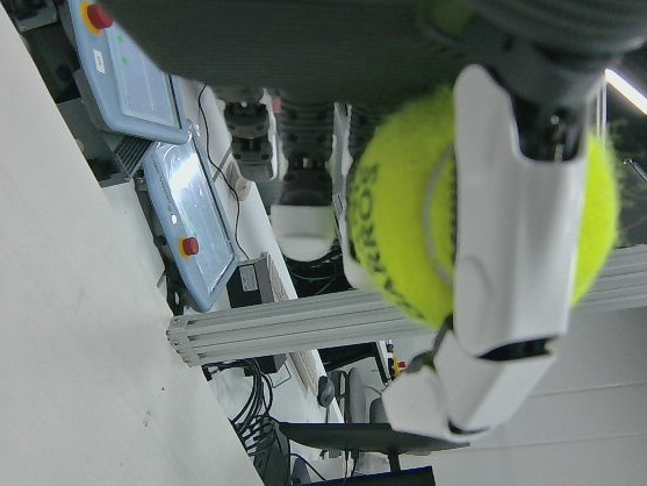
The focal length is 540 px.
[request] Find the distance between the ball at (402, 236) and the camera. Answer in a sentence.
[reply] From the lens, the ball at (402, 236) is about 10.4 cm away.
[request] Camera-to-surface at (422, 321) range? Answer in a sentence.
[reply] The camera is separated from the surface at (422, 321) by 11.1 cm.
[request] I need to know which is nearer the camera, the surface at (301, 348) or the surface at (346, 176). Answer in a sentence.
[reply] The surface at (301, 348) and the surface at (346, 176) differ in depth, and the closer of them is the surface at (346, 176).
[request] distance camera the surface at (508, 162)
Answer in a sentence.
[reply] The depth of the surface at (508, 162) is 7.6 cm.
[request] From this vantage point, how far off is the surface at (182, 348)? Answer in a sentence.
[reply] Along the camera's viewing axis, the surface at (182, 348) is 67.9 cm out.
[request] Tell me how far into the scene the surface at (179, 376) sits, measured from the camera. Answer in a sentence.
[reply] The distance between the lens and the surface at (179, 376) is 68.7 cm.
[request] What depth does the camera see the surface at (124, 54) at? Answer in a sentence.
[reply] Along the camera's viewing axis, the surface at (124, 54) is 66.6 cm out.
